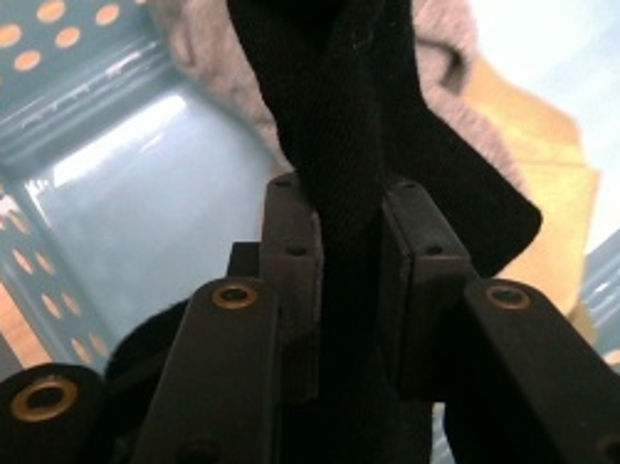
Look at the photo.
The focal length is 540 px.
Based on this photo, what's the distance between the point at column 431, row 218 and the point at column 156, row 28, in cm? The distance is about 13.4 centimeters.
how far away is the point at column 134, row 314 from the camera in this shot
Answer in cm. About 18.6 centimeters from the camera.
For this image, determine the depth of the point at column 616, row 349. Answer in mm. I'd estimate 190 millimeters.
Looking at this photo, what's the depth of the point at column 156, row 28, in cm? Close to 18.2 centimeters.
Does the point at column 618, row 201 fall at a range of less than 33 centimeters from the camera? yes
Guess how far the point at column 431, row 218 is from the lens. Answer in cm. Depth: 9.3 centimeters.
